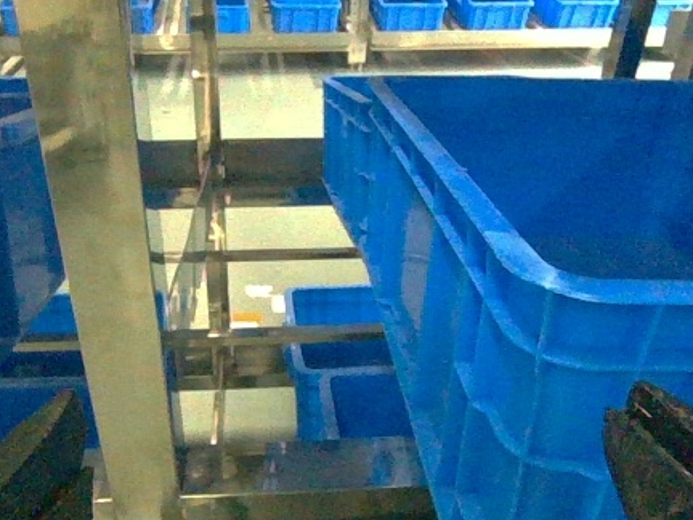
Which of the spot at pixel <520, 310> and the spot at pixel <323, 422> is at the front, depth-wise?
The spot at pixel <520, 310>
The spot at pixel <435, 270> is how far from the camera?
0.351 metres
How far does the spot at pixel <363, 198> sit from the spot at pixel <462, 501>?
0.368 metres
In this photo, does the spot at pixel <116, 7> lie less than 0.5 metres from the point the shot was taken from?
Yes
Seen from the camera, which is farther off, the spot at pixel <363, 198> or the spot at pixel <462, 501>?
The spot at pixel <363, 198>
